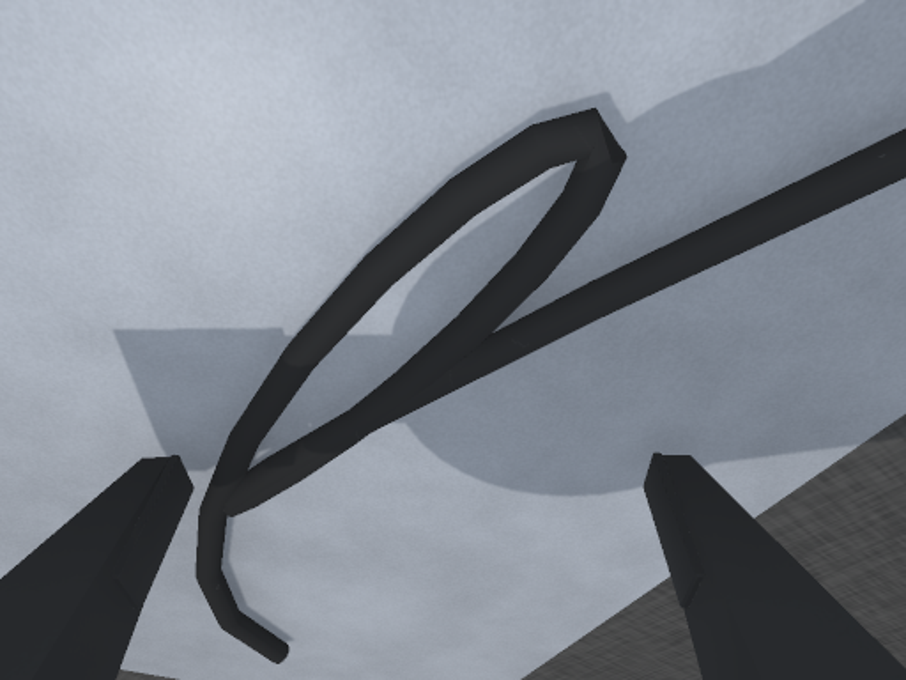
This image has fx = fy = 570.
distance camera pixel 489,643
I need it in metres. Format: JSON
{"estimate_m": 0.193}
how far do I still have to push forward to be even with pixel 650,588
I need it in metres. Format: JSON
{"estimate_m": 0.005}
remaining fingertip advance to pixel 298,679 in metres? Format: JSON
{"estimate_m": 0.007}
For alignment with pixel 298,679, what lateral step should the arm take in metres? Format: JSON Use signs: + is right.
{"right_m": -0.049}
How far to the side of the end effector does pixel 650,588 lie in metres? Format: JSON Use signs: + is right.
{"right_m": 0.066}
